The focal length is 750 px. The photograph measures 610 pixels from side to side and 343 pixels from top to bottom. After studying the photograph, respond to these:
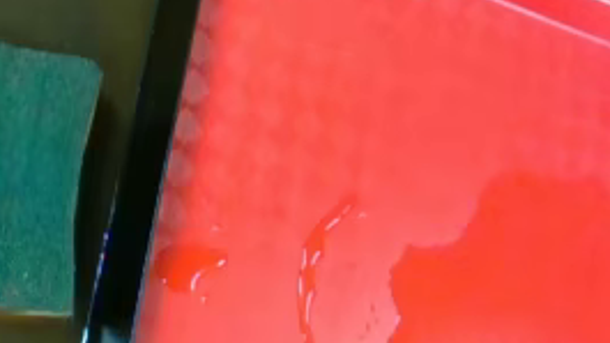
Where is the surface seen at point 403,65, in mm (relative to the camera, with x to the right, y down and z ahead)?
(42, -47, 360)

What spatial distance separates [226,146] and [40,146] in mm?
87

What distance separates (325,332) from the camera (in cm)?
31.1

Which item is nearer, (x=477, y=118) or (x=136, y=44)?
(x=136, y=44)

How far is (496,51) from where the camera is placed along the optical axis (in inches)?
15.26

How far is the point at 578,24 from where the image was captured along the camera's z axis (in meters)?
0.413

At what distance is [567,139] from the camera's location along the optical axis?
396 millimetres

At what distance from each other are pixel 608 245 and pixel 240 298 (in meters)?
0.193

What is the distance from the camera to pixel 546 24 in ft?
1.334

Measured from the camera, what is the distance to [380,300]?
0.327 m

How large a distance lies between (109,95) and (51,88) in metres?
0.042

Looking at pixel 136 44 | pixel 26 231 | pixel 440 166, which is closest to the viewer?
pixel 26 231

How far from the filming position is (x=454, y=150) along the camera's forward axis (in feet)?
1.190

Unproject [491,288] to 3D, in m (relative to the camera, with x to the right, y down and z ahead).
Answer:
(0.080, 0.053, 0.355)

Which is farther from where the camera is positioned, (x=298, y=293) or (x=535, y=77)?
(x=535, y=77)

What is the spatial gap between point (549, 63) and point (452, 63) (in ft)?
0.186

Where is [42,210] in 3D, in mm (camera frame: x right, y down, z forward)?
(-87, 13, 238)

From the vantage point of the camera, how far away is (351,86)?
34.4cm

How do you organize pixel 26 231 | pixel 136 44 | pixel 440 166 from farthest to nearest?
pixel 440 166
pixel 136 44
pixel 26 231

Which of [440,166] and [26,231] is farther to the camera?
[440,166]

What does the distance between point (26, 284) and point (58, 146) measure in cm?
4.8

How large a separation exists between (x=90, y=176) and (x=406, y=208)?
0.462ft

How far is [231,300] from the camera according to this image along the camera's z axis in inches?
11.59
